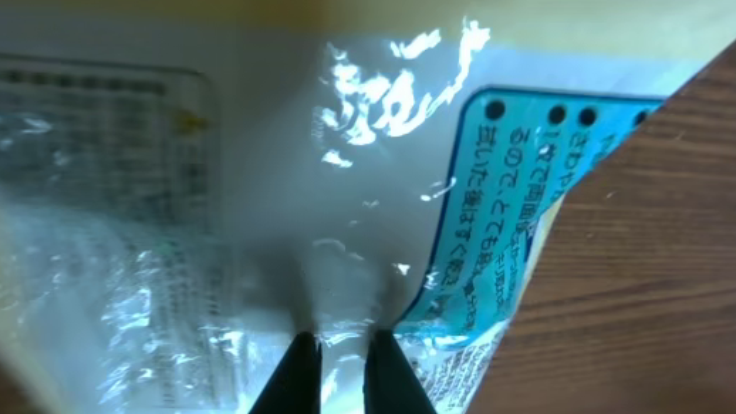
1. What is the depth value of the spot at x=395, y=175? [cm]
Estimated at 9.7 cm.
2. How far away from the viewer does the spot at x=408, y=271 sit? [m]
That's 0.108 m.
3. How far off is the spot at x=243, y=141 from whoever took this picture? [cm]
8.8 cm from the camera.
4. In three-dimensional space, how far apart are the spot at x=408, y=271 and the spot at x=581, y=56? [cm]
Best guess: 5.7 cm.
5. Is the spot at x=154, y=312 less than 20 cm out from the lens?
yes
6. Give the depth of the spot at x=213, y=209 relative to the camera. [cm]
Somewhere near 9.6 cm.
